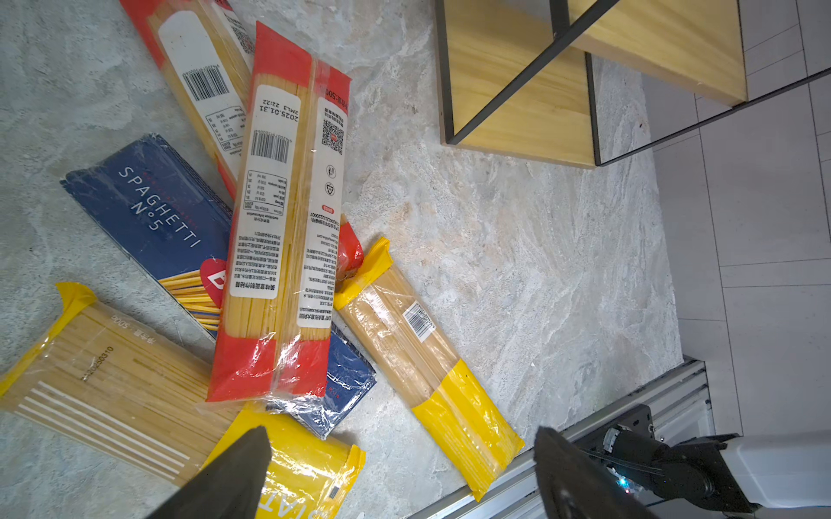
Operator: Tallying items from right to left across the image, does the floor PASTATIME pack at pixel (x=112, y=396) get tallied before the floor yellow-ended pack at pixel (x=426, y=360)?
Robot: no
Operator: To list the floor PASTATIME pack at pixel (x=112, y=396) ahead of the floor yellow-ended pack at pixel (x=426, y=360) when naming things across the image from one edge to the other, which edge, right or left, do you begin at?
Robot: left
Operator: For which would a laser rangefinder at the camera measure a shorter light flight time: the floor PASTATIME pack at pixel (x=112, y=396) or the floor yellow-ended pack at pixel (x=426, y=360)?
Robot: the floor PASTATIME pack
